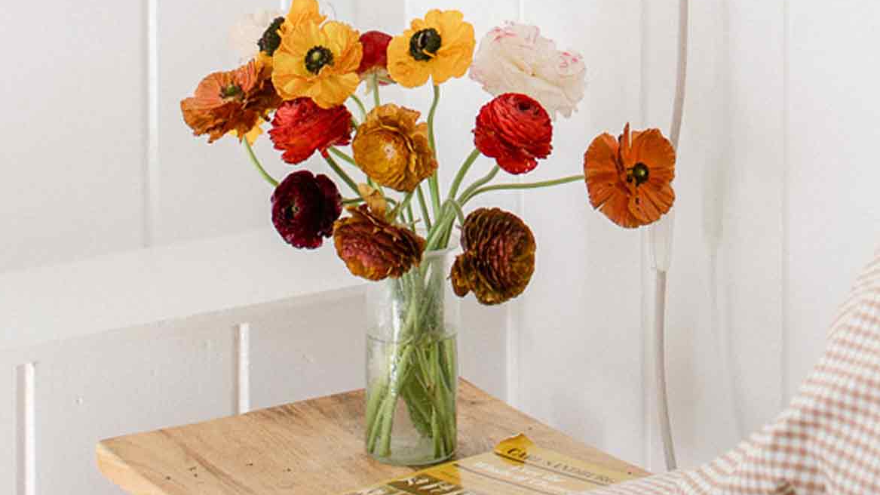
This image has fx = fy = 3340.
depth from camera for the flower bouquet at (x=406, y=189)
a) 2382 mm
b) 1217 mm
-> a
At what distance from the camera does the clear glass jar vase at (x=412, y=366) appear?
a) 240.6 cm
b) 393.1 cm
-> a
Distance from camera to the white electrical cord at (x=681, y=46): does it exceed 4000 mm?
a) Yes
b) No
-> b
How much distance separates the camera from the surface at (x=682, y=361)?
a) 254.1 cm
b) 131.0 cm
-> a
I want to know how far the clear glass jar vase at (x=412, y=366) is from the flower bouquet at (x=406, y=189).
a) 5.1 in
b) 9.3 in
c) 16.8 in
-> a
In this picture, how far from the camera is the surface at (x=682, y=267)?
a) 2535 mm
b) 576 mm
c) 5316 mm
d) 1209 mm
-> a
